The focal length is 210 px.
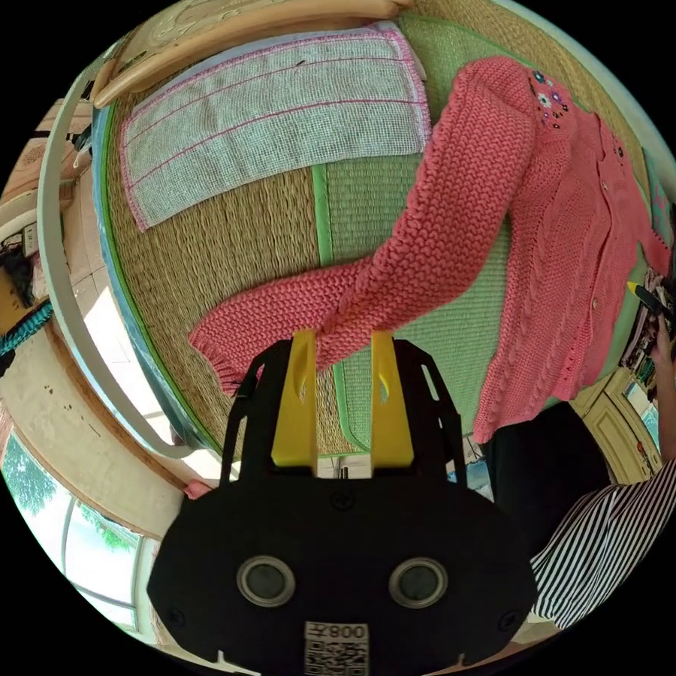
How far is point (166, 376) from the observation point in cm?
19.0

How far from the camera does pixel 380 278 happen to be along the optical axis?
135mm

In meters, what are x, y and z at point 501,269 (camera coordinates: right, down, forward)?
(0.157, -0.067, 0.162)

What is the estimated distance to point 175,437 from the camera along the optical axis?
0.783 feet

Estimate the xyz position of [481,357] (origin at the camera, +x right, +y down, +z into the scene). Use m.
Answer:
(0.172, 0.022, 0.218)

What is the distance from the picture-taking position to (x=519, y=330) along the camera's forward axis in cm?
19.3

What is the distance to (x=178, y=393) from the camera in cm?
20.4

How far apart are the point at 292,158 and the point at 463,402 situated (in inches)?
13.07

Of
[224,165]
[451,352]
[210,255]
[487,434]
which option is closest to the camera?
[224,165]

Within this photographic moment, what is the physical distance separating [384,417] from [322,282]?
0.106m

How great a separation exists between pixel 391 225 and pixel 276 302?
0.337 ft

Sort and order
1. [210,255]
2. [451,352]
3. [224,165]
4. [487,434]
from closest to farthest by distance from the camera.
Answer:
1. [224,165]
2. [210,255]
3. [451,352]
4. [487,434]

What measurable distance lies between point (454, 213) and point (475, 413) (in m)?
0.301

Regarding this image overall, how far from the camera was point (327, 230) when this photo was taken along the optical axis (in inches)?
5.51

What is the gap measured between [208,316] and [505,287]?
0.280 m

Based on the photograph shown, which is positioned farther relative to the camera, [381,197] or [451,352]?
[451,352]

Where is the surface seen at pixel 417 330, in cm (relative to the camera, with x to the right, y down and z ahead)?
(7.6, -0.7, 19.4)

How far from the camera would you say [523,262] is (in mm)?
148

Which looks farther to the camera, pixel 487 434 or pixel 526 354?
pixel 487 434

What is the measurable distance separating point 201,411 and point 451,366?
0.312m

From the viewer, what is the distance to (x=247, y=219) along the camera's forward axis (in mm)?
132

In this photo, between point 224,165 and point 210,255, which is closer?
point 224,165

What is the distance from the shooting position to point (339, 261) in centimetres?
15.3
